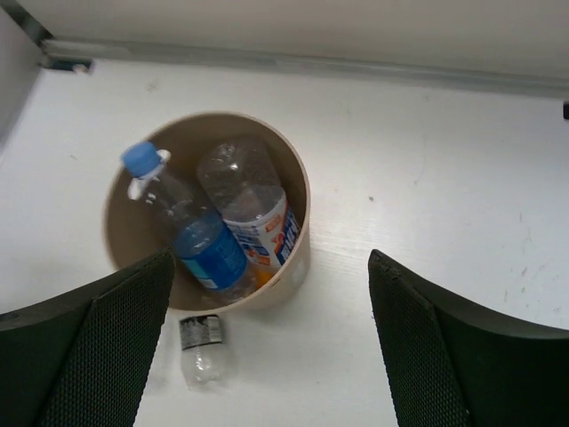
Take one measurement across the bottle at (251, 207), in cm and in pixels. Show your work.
True span ≈ 7.1 cm
Endpoints: (226, 222), (282, 190)
Span in the image = sqrt((282 - 226)^2 + (222 - 190)^2) = 64 px
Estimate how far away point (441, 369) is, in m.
0.078
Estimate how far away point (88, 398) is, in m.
0.087
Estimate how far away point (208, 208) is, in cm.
39.3
